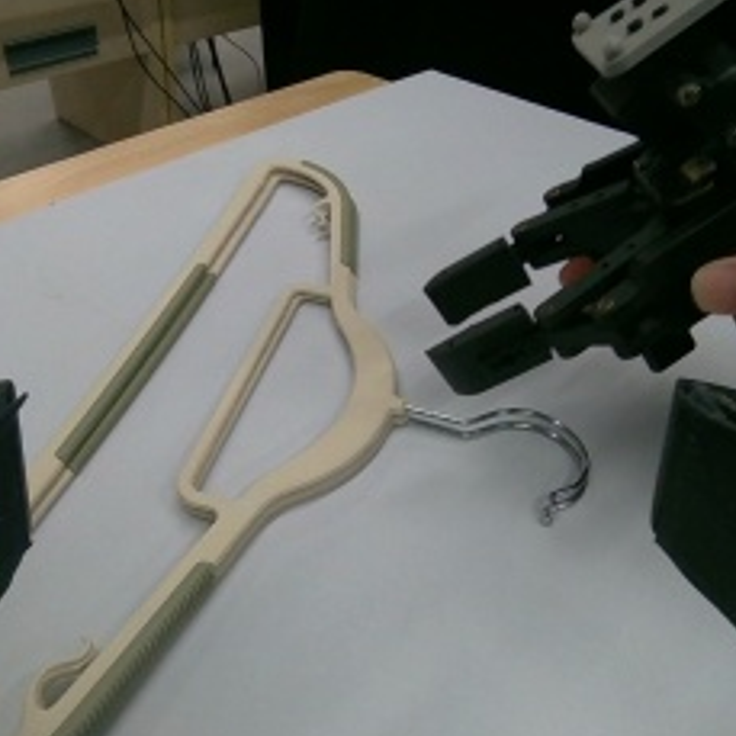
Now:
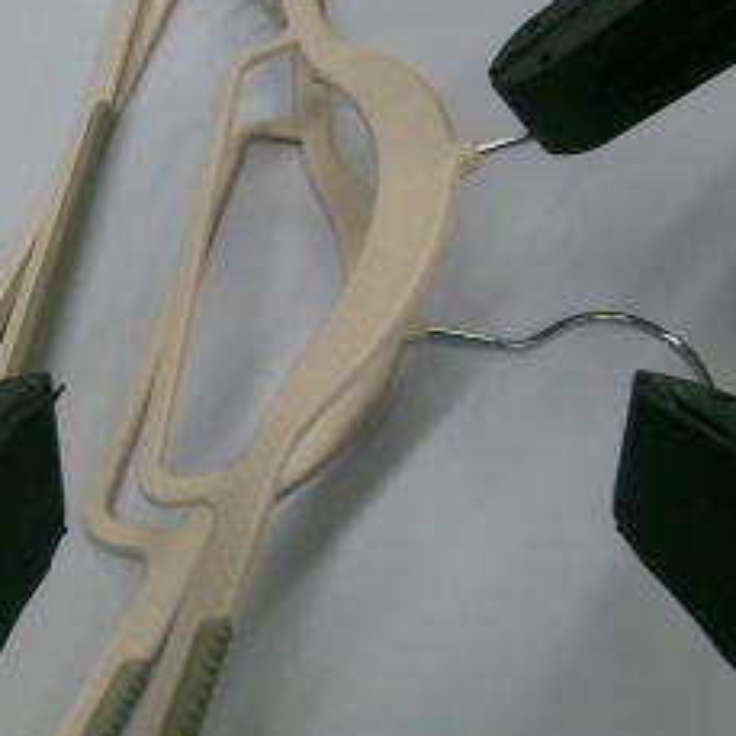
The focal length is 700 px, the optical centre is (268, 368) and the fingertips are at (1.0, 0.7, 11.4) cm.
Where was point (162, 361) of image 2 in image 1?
[214, 429]
